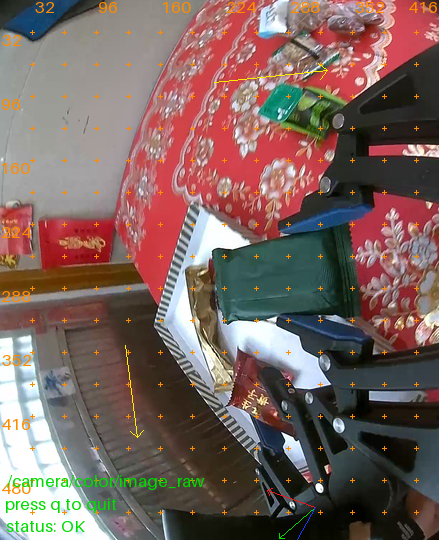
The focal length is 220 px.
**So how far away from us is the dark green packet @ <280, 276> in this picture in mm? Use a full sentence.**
The distance between the lens and the dark green packet @ <280, 276> is 117 millimetres.

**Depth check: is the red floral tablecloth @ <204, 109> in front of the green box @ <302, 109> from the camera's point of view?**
No.

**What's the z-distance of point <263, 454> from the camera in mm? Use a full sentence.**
The depth of point <263, 454> is 126 millimetres.

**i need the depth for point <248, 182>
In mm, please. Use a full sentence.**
Point <248, 182> lies at roughly 249 millimetres from the camera.

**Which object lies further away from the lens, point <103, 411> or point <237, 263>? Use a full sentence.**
Given point <103, 411> and point <237, 263>, the farther one from the lens is point <103, 411>.

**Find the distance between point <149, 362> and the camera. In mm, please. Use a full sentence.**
Seen from the camera, point <149, 362> lies at a depth of 536 millimetres.

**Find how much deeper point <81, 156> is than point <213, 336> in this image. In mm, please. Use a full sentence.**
The distance from the camera to point <81, 156> exceeds that to point <213, 336> by 185 millimetres.

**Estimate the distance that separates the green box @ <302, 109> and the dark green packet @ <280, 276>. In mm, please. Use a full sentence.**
The green box @ <302, 109> and the dark green packet @ <280, 276> are 164 millimetres apart.

